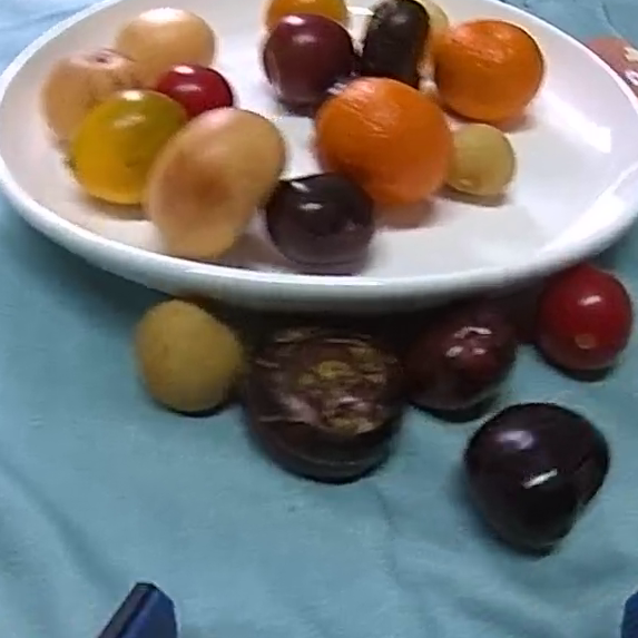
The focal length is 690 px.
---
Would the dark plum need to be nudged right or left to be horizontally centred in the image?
left
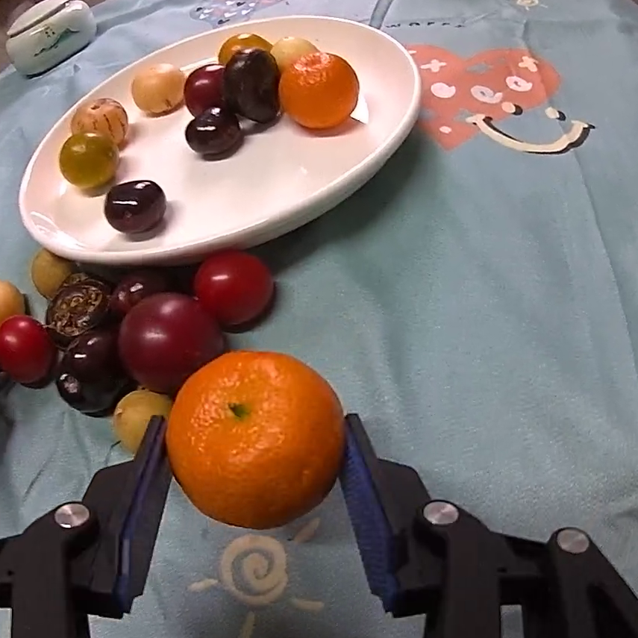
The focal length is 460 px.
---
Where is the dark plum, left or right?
left
